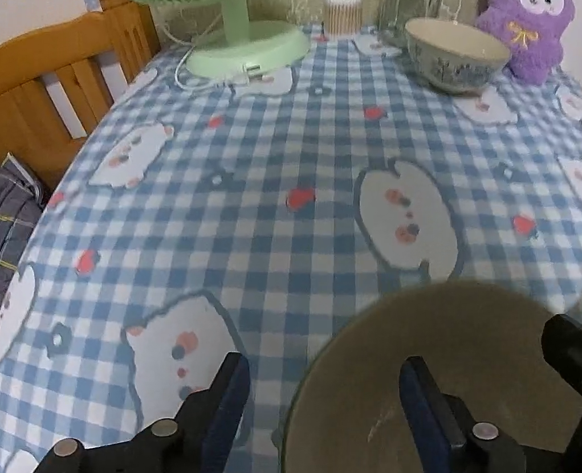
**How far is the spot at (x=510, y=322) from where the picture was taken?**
120 mm

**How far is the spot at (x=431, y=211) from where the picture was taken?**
254 mm

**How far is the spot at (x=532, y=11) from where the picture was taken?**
318 mm

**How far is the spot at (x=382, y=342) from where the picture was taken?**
126 mm

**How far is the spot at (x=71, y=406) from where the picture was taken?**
185 mm

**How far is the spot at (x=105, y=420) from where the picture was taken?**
180 mm

